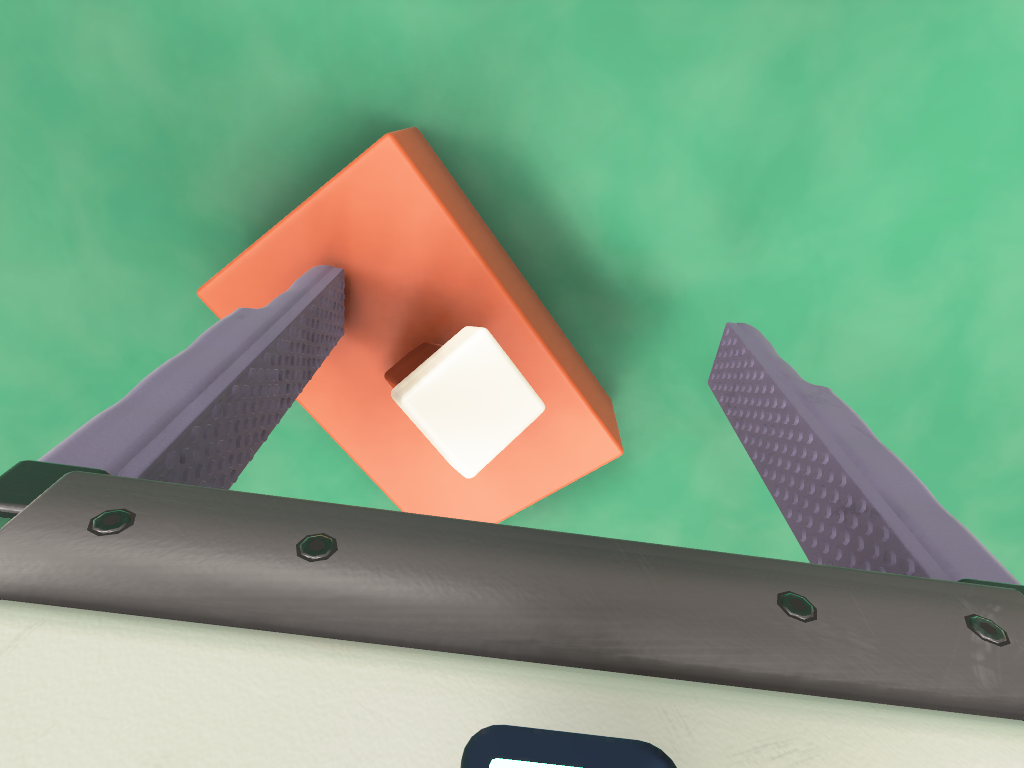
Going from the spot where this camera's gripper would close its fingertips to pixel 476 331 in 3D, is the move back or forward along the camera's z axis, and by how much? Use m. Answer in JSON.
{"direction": "back", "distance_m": 0.050}

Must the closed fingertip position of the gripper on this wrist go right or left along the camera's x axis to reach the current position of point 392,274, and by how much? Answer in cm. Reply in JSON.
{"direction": "left", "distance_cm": 4.7}

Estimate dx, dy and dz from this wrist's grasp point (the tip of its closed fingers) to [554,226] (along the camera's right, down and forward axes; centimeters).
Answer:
(1.0, -4.3, 3.0)

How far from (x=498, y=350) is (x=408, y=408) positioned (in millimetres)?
28

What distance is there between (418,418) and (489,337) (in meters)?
0.028

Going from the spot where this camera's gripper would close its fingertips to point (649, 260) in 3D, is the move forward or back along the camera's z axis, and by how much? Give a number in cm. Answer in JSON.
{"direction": "forward", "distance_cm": 3.5}

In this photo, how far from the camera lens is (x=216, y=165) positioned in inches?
9.17

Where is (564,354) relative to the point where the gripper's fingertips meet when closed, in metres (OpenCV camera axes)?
(0.013, 0.008, 0.024)

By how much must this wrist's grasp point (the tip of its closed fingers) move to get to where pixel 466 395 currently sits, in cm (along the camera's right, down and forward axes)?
(-1.9, 2.2, -5.0)

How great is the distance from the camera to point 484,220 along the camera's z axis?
0.238 m

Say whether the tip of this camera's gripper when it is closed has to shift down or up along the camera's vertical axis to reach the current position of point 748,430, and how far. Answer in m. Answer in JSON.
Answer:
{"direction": "down", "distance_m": 0.033}

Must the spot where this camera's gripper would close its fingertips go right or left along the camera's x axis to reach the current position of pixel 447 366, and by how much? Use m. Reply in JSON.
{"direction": "left", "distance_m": 0.024}

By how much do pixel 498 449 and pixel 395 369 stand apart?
0.061 m

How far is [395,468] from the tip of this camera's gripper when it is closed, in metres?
0.080

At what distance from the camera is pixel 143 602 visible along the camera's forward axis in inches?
2.43

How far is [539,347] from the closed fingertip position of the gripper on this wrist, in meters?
0.008

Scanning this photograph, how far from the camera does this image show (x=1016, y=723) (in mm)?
63

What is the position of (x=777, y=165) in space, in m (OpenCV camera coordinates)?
(0.099, -0.082, 0.225)

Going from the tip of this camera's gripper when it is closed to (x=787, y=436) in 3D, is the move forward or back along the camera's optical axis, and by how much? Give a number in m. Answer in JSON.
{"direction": "back", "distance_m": 0.056}

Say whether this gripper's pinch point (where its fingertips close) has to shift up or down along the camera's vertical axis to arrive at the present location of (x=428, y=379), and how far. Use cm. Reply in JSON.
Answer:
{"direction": "down", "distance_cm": 1.8}
